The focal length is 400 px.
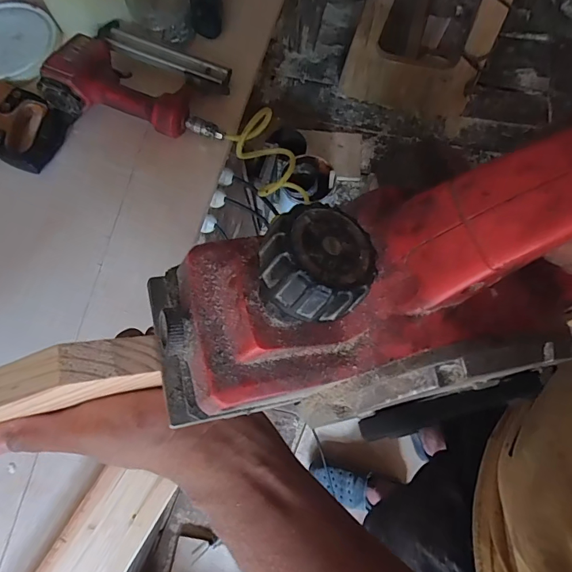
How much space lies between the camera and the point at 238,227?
1.072 meters

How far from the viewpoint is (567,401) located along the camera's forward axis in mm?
283

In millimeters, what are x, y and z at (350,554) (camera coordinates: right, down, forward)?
(33, 139, 208)

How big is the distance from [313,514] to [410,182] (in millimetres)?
1446

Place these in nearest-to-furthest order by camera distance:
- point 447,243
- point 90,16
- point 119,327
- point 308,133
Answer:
1. point 447,243
2. point 119,327
3. point 90,16
4. point 308,133

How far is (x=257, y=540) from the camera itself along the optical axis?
201 mm

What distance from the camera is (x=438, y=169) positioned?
59.36 inches

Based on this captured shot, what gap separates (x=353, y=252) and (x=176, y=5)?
687 millimetres

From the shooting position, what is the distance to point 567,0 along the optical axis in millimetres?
1792

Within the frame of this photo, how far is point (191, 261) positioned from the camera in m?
0.183

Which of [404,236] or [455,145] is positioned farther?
[455,145]

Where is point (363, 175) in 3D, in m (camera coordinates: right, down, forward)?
(0.294, -0.419, 1.528)

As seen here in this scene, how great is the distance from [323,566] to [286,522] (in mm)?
26

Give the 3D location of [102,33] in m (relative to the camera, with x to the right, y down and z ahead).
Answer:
(-0.277, -0.380, 0.606)

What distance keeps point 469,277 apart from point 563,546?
246 millimetres

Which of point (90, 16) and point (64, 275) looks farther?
point (90, 16)

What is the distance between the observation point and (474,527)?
416 mm

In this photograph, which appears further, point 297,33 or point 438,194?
point 297,33

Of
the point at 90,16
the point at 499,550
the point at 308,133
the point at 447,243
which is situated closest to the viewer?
the point at 447,243

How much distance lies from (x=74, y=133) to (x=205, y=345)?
23.00 inches

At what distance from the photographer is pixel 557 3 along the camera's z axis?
70.42 inches

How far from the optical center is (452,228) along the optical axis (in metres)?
0.150

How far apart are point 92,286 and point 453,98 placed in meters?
1.485
